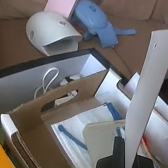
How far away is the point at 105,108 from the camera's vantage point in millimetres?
251

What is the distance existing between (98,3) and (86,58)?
83.1 centimetres

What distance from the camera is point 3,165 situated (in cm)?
14.5

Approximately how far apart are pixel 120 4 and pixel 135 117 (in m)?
1.13

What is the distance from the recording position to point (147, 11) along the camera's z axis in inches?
49.40

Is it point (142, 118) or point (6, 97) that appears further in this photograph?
point (6, 97)

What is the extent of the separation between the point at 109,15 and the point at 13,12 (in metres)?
0.61

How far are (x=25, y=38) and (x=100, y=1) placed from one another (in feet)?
1.98

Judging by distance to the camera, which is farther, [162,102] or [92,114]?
[162,102]

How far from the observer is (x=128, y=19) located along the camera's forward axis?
3.824 ft

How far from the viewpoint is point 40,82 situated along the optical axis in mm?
296

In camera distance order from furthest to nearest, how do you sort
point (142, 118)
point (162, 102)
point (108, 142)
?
1. point (162, 102)
2. point (108, 142)
3. point (142, 118)

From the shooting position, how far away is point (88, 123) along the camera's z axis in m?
0.22

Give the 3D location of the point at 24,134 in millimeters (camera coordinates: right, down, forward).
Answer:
(-80, 65, 232)

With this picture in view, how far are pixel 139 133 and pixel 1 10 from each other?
0.73m

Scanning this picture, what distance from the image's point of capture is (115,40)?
798mm

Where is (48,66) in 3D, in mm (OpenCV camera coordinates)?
(-56, -27, 287)

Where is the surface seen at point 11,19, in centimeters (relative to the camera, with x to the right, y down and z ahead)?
(-30.3, -25.7, 68.6)

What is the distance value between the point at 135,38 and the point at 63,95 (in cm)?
85.1

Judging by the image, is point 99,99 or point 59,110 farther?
point 99,99

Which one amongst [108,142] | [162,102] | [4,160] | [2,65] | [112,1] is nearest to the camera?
[4,160]

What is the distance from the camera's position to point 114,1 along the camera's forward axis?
3.445ft

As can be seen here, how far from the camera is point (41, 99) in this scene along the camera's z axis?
215 millimetres
